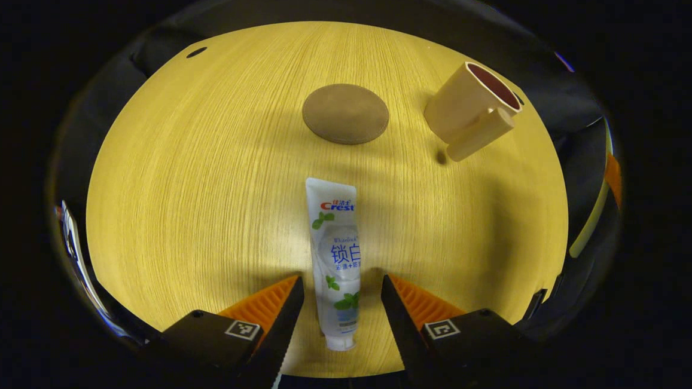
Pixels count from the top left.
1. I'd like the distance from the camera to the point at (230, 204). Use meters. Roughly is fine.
0.15 meters
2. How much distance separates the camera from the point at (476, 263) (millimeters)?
177 millimeters
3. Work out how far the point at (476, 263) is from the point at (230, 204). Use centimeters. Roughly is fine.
28 centimeters
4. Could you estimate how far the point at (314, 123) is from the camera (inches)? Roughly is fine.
7 inches
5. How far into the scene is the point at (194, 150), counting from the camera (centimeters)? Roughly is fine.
16 centimeters
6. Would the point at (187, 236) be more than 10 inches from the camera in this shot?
no
